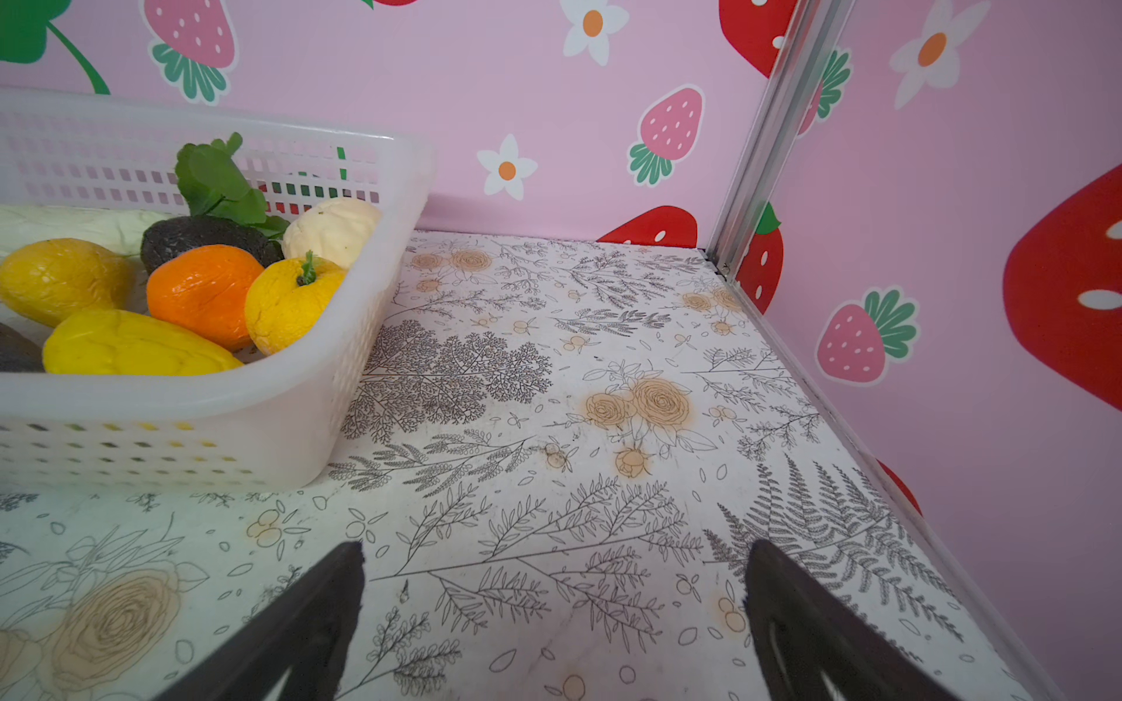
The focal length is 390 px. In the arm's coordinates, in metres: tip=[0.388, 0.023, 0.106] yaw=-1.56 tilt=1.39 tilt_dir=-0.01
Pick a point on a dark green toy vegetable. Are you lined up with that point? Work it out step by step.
Dark green toy vegetable: pixel (177, 235)
Where the gripper would land if lowered straight down: (522, 689)
Error right in the image ≈ -0.235 m
Error up in the image ≈ 0.196 m
Image right, in the arm's axes = (cos(yaw), sin(yaw)) = (cos(-1.56), sin(-1.56)) = (0.011, -1.000)
Image up, in the arm's axes = (-sin(yaw), cos(yaw)) = (1.000, 0.011)
Move = error right · image right + error up · image up = -0.235 · (0.011, -1.000) + 0.196 · (1.000, 0.011) = (0.193, 0.237) m
Goal = tip + move = (0.388, 0.023) + (0.193, 0.237) = (0.581, 0.260) m
Distance to move = √(0.193² + 0.237²) = 0.306 m
Lined up (within 0.02 m)? 0.306 ≥ 0.02, so no
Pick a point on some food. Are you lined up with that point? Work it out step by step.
Food: pixel (200, 285)
Where the gripper would land if lowered straight down: (522, 689)
Error right in the image ≈ -0.192 m
Error up in the image ≈ 0.150 m
Image right, in the arm's axes = (cos(yaw), sin(yaw)) = (cos(-1.56), sin(-1.56)) = (0.011, -1.000)
Image up, in the arm's axes = (-sin(yaw), cos(yaw)) = (1.000, 0.011)
Move = error right · image right + error up · image up = -0.192 · (0.011, -1.000) + 0.150 · (1.000, 0.011) = (0.148, 0.194) m
Goal = tip + move = (0.388, 0.023) + (0.148, 0.194) = (0.536, 0.217) m
Distance to move = √(0.148² + 0.194²) = 0.244 m
Lined up (within 0.02 m)? 0.244 ≥ 0.02, so no
